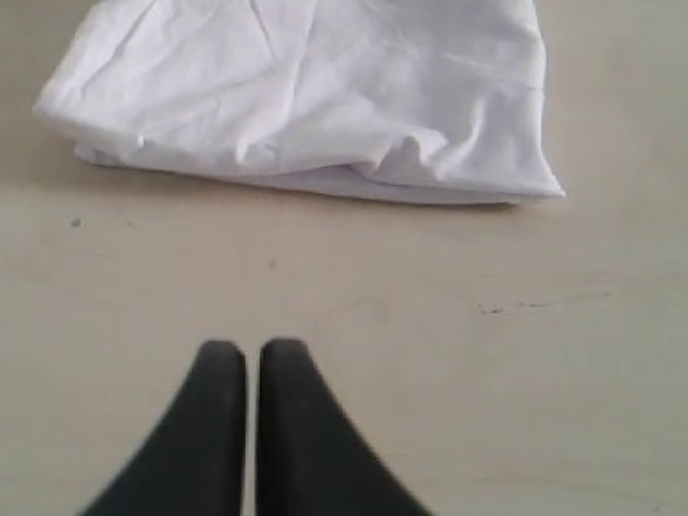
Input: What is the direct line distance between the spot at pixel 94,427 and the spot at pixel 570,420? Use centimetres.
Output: 16.2 centimetres.
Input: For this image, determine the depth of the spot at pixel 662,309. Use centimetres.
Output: 34.9 centimetres.
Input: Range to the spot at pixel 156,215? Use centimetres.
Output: 38.3 centimetres.
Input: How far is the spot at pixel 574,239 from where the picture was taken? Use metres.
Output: 0.375 metres.
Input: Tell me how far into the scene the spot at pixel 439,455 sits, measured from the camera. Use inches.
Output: 11.9 inches.
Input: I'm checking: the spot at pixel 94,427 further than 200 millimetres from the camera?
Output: Yes.
